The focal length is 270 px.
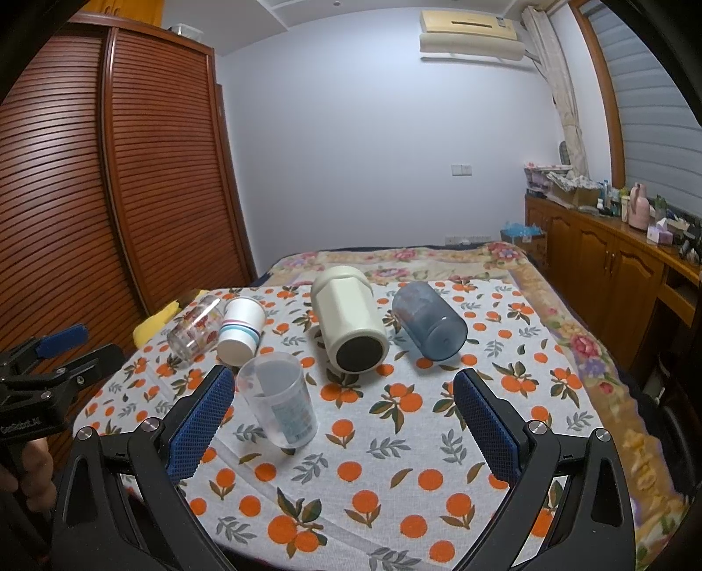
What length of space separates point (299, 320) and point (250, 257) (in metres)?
1.36

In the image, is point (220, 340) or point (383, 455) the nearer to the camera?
point (383, 455)

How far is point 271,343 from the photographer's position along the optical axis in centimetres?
38.5

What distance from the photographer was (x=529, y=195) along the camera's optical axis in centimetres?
175.5

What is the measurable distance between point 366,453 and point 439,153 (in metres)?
2.20

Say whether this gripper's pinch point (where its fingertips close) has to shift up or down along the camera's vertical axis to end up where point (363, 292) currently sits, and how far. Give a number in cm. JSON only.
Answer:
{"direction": "up", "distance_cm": 3.5}

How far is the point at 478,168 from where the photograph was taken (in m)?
1.85

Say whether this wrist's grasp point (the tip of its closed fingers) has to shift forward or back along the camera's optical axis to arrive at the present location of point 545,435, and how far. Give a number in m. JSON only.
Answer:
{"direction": "back", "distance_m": 0.074}

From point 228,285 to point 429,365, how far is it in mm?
1224

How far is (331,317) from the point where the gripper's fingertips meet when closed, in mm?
178

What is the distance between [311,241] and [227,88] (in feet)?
5.78

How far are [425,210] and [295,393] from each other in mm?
2161

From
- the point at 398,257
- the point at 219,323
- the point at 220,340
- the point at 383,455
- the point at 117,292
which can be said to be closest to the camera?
the point at 383,455

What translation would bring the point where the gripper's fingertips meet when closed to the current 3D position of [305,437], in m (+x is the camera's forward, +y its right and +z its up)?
(0.092, -0.036, -0.098)

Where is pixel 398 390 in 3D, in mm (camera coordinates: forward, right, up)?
(275, 59, -107)

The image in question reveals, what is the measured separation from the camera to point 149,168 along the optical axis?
0.76 m

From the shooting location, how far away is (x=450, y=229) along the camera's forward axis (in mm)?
2126

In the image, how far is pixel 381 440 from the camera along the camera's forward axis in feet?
0.72

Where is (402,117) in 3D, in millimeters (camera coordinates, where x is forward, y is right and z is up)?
(1784, 468, 1376)

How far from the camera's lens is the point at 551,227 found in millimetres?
1459

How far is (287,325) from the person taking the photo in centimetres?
42.7

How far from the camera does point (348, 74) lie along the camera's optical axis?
1676 millimetres

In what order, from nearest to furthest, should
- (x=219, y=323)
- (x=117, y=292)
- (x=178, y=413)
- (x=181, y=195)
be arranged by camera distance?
1. (x=178, y=413)
2. (x=219, y=323)
3. (x=117, y=292)
4. (x=181, y=195)

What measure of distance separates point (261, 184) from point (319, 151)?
1.988ft

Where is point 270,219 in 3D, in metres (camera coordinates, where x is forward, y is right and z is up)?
(2.368, -0.677, 0.663)

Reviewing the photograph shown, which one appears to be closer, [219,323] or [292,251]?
[219,323]

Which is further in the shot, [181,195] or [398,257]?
[398,257]
